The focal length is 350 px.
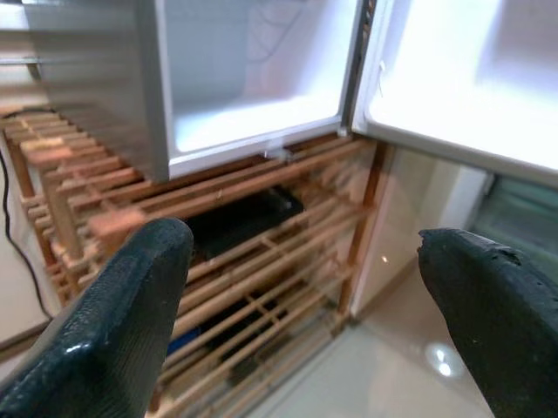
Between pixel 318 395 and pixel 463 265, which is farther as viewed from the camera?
pixel 318 395

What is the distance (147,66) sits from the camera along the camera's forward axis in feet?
1.225

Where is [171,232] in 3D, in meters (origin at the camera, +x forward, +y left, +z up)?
(0.090, 0.027, -0.007)

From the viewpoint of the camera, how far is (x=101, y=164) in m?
0.483

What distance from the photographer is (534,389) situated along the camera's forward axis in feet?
0.210

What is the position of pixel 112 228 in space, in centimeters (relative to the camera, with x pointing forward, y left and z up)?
(34.8, 16.5, -2.3)

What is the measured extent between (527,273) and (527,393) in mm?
22

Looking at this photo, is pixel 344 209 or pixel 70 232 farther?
pixel 344 209

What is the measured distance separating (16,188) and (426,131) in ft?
2.581

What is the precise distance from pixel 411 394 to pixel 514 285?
99.2 cm

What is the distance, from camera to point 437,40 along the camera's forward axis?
0.530 m

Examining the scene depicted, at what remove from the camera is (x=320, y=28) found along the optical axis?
643mm

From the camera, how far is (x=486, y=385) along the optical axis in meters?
0.077

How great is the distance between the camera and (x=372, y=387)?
0.907 m

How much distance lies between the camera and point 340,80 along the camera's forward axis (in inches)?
25.80

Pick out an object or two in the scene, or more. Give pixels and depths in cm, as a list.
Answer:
- wooden rack (253, 272): 62.7 cm
- fridge (254, 78): 73.8 cm

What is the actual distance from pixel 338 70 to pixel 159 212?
43.7cm

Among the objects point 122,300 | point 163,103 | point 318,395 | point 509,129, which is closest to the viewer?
point 122,300
